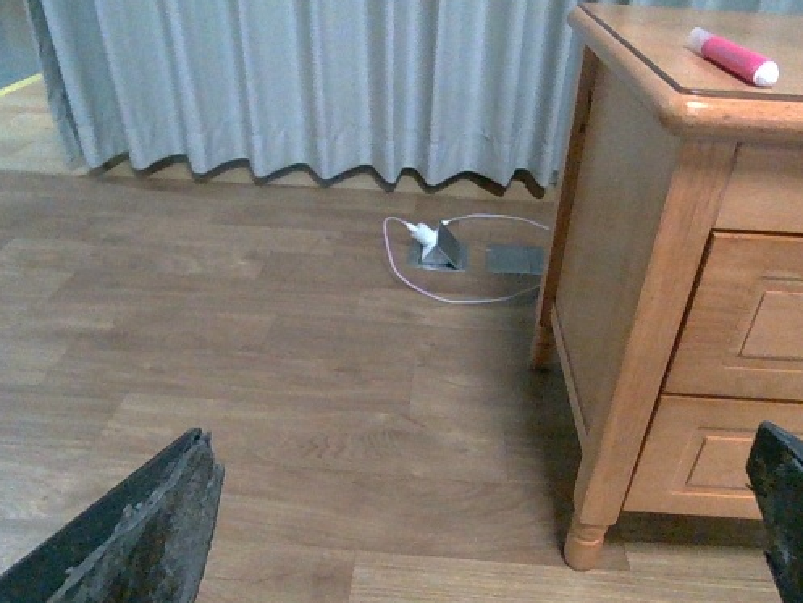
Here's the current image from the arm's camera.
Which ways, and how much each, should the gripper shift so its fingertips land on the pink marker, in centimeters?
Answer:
21 cm to the right, then 1 cm up, then 38 cm forward
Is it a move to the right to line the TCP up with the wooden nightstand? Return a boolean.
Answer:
true
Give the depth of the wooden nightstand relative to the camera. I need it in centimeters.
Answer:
47 cm
